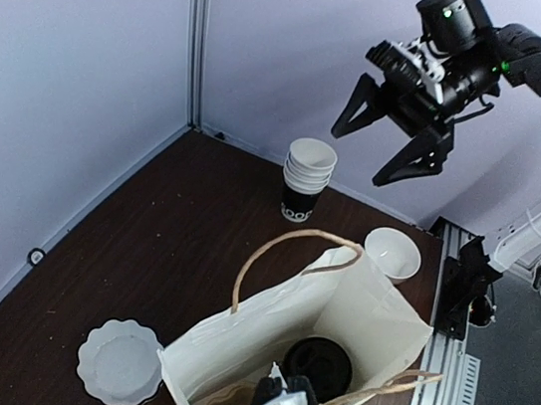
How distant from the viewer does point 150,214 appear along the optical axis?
65.3cm

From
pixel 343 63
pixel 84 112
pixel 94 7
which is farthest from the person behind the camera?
pixel 343 63

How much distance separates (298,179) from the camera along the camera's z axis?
1.977 ft

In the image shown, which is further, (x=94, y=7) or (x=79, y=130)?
(x=79, y=130)

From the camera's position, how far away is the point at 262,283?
0.580 m

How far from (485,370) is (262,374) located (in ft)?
1.400

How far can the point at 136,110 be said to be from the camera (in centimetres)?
69.7

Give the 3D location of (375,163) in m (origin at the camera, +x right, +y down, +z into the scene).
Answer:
(0.247, -0.093, 0.764)

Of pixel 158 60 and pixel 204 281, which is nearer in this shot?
pixel 204 281

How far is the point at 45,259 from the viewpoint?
0.538 m

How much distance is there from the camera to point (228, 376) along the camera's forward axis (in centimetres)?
40.9

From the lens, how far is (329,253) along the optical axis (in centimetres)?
31.8

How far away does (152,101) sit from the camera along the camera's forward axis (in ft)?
2.405

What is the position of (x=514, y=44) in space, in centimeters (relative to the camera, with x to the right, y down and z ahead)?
(25.5, -17.2, 26.3)

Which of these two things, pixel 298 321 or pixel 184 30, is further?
pixel 184 30

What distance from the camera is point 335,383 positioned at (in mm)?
349

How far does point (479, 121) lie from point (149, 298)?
28.21 inches

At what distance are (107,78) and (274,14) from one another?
0.371 meters

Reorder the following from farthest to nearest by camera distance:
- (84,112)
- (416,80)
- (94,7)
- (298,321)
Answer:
1. (84,112)
2. (94,7)
3. (298,321)
4. (416,80)

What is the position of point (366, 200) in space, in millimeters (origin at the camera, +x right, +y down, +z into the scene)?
(242, -6, 827)

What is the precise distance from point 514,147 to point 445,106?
1.434 feet

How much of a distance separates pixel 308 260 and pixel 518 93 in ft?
1.777

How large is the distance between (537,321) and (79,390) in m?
0.931
